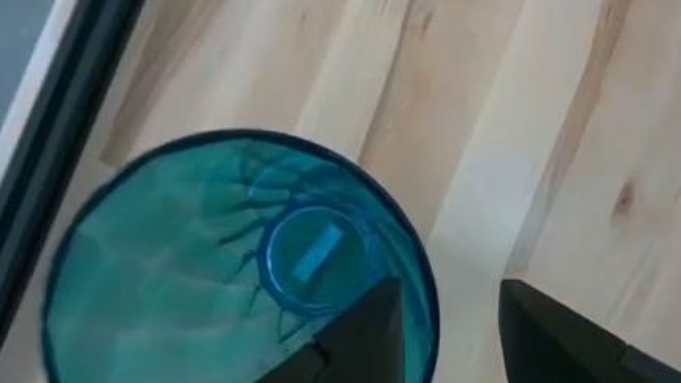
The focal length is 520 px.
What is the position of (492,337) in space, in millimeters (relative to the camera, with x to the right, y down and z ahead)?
(81, 78, 263)

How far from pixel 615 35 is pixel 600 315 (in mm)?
151

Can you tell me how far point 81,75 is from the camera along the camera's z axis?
0.282 meters

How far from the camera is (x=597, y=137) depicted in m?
0.262

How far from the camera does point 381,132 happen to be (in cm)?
27.5

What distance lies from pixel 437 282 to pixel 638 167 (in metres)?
0.125

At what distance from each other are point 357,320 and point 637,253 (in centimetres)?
23.5

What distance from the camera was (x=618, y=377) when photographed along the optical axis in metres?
0.059

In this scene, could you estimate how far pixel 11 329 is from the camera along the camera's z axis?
28.9 cm

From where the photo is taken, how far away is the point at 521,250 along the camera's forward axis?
0.264m

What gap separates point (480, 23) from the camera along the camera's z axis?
0.891ft

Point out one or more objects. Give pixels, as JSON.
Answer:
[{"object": "teal tumbler", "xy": [237, 293]}]

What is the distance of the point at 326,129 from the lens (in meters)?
0.278

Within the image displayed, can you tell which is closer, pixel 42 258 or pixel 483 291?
pixel 483 291

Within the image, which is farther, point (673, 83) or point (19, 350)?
point (19, 350)

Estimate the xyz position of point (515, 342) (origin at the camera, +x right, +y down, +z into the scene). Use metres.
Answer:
(0.032, 0.027, 0.089)

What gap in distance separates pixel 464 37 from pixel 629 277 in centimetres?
15.7
